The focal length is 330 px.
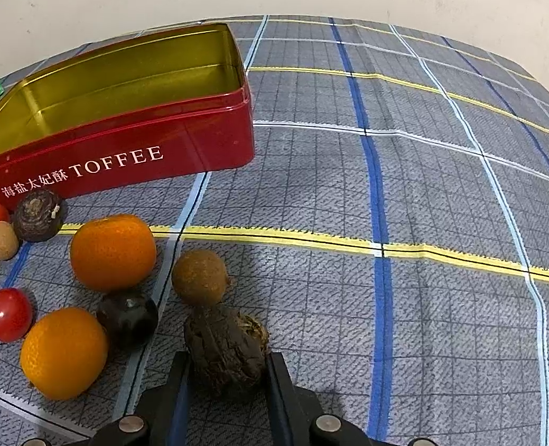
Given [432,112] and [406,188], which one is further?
[432,112]

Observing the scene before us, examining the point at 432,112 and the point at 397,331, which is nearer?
the point at 397,331

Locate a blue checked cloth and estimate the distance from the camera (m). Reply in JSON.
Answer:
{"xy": [441, 195], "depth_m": 0.190}

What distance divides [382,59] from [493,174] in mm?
206

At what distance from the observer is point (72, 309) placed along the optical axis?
11.2cm

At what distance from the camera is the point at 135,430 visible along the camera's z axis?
0.063 metres

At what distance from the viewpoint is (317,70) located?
1.009ft

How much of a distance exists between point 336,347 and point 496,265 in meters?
0.112

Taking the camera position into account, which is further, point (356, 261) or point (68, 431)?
point (356, 261)

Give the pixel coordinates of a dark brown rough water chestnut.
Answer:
(227, 349)

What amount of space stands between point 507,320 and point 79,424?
0.216 m

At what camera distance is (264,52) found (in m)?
0.344

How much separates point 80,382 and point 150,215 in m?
0.102

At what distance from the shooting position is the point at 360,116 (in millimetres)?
247

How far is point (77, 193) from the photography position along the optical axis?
18.6cm

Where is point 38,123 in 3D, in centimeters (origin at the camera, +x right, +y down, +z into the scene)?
(-24.7, -12.1, 27.6)

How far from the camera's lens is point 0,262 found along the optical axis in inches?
6.17

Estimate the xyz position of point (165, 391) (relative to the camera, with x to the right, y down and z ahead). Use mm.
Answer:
(-31, 49, 82)

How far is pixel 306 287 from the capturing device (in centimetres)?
14.7
